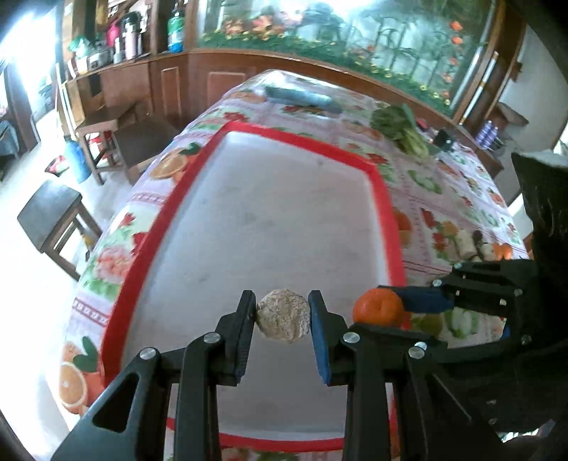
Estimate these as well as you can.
Which is closer to where the photo was taken from, pixel <464, 182> or pixel <245, 313>? -> Pixel <245, 313>.
Say which is more distant from the camera: pixel <151, 198> or pixel <218, 60>. -> Pixel <218, 60>.
How much distance separates the camera from pixel <286, 69>? -> ~36.5 inches.
What's the depth to pixel <299, 418>? -> ~4.4 inches.
